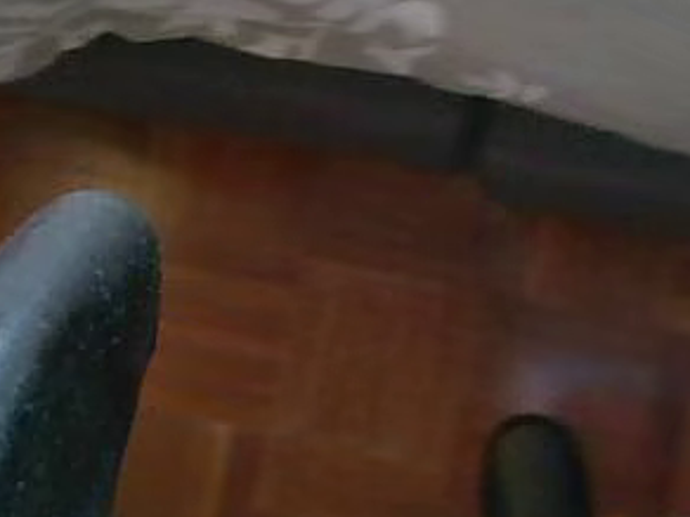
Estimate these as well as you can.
**Of the spot at pixel column 341, row 237 and the spot at pixel column 223, row 36, which sits deeper in the scene?**
Probably the spot at pixel column 341, row 237.

**Compare the spot at pixel column 539, row 105 with the spot at pixel column 643, row 239: which one is closer to the camera?**
The spot at pixel column 539, row 105 is the nearer one.

**If I'm looking through this camera, how far away is the spot at pixel column 398, row 1 (inches)?**
I'd say 13in.

**What is the Euclidean distance between the spot at pixel column 152, row 244 and the spot at pixel column 341, row 237 (inches)?**
I'd say 24in.

**What's the distance to the spot at pixel column 116, row 15 from the camera position (inches)?**
15in or so.

